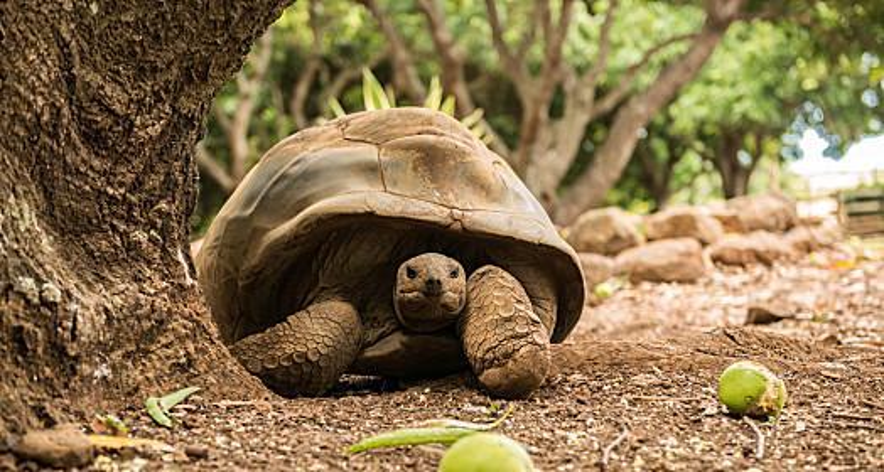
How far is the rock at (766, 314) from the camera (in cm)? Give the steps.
Endpoints: (745, 314), (793, 317)
Physical size ≈ 25.7 cm
Size in the image = √((793 − 745)² + (317 − 314)²) = 48 px
Focal length ≈ 1030 px
Distance = focal length × physical size ÷ size in the image = 1030 × 25.7 ÷ 48 = 551.5 cm
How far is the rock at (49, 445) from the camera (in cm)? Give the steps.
Endpoints: (12, 446), (95, 451)
Physical size ≈ 13.2 cm
Size in the image = √((95 − 12)² + (451 − 446)²) = 83 px
Distance = focal length × physical size ÷ size in the image = 1030 × 13.2 ÷ 83 = 163.8 cm
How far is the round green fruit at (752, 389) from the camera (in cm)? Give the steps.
Endpoints: (716, 389), (786, 389)
Physical size ≈ 15.7 cm
Size in the image = 786 − 716 = 70 px
Distance = focal length × physical size ÷ size in the image = 1030 × 15.7 ÷ 70 = 231.0 cm
